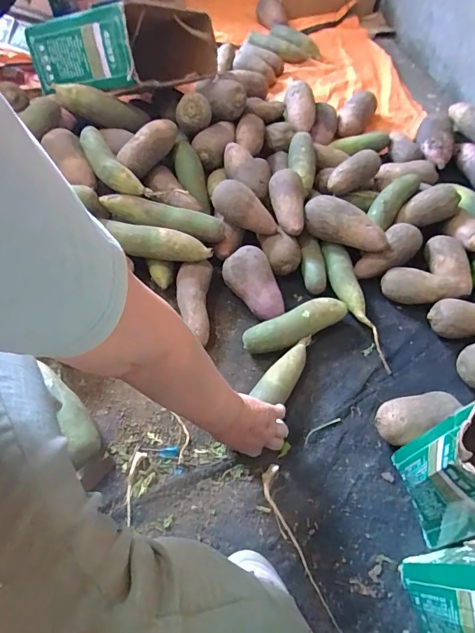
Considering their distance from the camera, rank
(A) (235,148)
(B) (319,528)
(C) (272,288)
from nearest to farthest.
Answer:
(B) (319,528), (C) (272,288), (A) (235,148)

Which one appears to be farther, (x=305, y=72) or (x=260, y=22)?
(x=260, y=22)

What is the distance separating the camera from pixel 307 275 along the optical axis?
783 mm

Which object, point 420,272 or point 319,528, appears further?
point 420,272

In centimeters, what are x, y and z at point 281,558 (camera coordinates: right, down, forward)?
(6.1, 33.5, 56.1)

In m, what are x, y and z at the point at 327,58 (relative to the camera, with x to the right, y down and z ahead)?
(0.273, -0.777, 1.206)

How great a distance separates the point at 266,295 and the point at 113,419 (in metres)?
0.33

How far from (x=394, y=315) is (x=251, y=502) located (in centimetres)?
41.8

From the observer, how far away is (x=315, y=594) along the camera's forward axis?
1.757 feet

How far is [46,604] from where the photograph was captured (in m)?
0.16

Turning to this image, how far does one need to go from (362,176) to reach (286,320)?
0.37 metres

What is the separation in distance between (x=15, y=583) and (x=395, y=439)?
0.56 meters

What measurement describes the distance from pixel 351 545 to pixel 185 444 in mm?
278

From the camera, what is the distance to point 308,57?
1.18 meters

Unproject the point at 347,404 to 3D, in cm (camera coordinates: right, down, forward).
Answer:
(18.4, 14.7, 67.1)

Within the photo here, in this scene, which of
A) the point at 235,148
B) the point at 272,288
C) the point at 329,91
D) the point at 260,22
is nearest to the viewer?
the point at 272,288

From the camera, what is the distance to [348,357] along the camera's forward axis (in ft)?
2.35

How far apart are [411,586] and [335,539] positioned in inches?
4.14

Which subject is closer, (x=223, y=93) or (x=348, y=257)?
(x=348, y=257)

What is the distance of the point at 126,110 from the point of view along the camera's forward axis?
85.1 centimetres

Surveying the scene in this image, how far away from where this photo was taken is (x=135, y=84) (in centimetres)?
79.4

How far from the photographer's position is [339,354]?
723 millimetres

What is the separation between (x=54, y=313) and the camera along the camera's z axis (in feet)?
0.66
